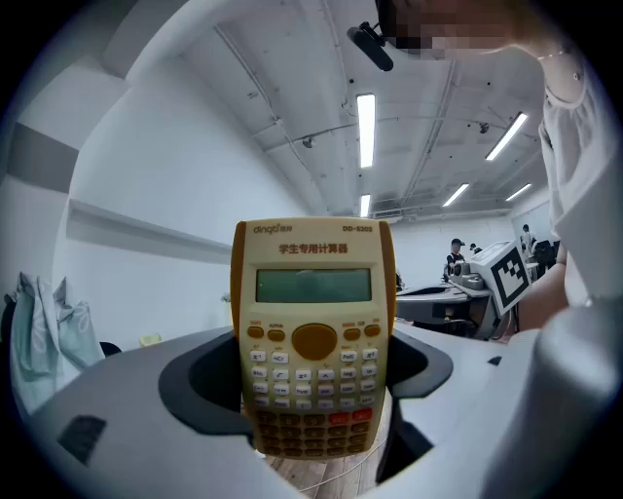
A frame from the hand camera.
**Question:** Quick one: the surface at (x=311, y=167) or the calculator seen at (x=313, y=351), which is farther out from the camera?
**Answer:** surface at (x=311, y=167)

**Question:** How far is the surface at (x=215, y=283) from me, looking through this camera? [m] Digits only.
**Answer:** 1.206

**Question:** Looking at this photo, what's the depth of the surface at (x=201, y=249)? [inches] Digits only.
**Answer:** 43.9

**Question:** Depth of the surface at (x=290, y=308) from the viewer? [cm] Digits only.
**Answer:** 7.9

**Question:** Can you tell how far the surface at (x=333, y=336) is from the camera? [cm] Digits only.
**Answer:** 7.3

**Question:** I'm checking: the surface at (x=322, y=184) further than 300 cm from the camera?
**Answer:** Yes

